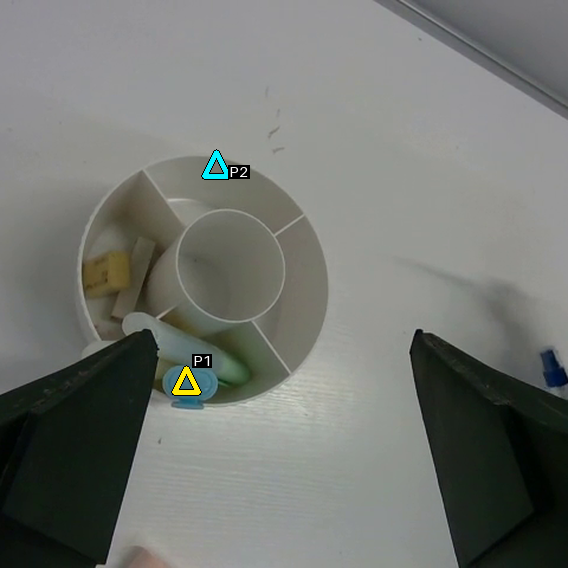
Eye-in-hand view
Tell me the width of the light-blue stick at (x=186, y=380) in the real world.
0.024 m wide.

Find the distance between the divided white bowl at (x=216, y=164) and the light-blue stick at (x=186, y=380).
About 0.145 m apart.

